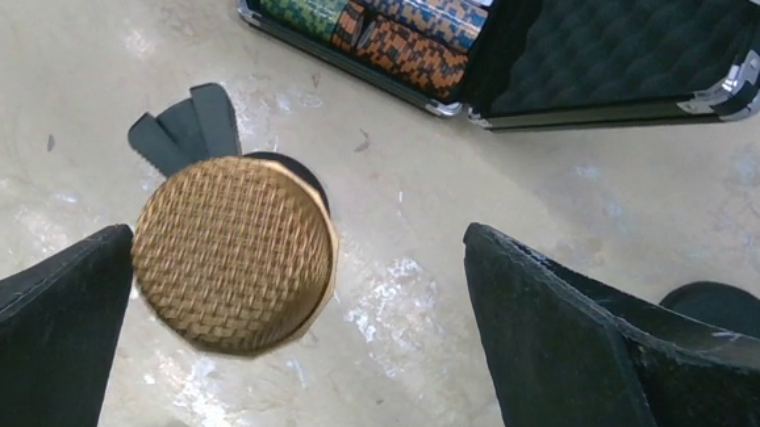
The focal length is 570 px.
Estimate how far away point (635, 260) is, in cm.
47.3
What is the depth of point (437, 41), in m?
0.476
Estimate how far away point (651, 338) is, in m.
0.077
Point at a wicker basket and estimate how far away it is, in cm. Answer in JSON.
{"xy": [233, 255], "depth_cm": 12.4}
